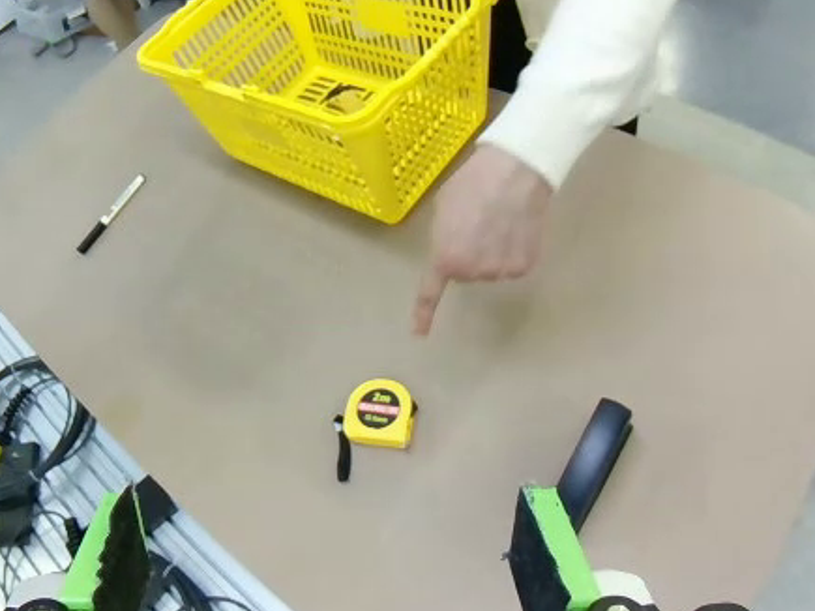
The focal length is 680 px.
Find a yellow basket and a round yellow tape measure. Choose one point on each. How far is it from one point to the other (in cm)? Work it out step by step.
Yellow basket: at (330, 64), depth ≈ 89.2 cm
Round yellow tape measure: at (381, 407), depth ≈ 58.4 cm
Difference in the image plane ≈ 41.2 cm
Depth difference = 89.2 - 58.4 = 30.8 cm
Total distance = √(difference in the image plane² + depth difference²) = √(41.2² + 30.8²) = 51.4 cm
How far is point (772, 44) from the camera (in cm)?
187.1
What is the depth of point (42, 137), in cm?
107.7
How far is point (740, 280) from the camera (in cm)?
55.8
